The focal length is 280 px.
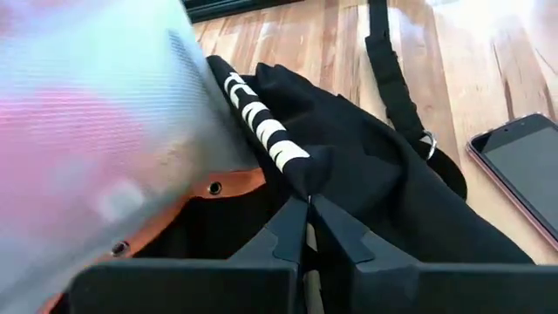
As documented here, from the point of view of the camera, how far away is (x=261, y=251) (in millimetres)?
63

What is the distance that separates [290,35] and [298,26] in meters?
0.023

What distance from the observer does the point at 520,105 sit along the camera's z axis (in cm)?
28.3

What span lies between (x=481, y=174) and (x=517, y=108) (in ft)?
0.287

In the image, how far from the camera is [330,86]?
37.5cm

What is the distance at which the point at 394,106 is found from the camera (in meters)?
0.312

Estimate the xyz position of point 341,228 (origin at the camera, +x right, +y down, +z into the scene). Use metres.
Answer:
(0.016, 0.018, 0.075)

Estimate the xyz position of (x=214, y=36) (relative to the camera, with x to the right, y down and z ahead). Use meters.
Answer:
(-0.128, -0.233, 0.532)

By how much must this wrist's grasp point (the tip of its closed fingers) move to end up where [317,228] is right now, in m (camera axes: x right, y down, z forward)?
(0.001, 0.002, -0.022)

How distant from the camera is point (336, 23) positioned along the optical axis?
1.447ft

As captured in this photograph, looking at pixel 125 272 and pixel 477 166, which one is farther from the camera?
pixel 477 166

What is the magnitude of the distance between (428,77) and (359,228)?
32.4 centimetres

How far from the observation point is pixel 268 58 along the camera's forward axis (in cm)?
44.7

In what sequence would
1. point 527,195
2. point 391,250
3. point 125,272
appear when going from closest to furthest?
point 125,272
point 391,250
point 527,195

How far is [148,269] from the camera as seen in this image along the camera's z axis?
0.034m

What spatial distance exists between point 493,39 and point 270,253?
0.411m

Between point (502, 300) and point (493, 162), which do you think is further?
point (493, 162)

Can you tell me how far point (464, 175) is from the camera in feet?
0.863

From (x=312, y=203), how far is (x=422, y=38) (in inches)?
14.68

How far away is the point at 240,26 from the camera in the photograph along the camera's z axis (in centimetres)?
52.1

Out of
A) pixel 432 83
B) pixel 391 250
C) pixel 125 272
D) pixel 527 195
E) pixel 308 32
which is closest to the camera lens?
pixel 125 272

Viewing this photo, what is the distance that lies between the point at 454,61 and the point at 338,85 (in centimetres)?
13.9

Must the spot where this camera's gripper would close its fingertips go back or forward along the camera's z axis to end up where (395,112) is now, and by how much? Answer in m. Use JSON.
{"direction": "forward", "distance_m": 0.198}

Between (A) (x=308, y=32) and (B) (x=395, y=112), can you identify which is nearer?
(B) (x=395, y=112)

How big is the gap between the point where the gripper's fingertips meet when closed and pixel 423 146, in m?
0.213

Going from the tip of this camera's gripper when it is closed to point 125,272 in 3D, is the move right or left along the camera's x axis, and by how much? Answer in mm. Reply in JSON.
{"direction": "left", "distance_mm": 29}

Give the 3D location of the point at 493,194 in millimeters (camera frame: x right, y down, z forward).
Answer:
(188, 31, 247)
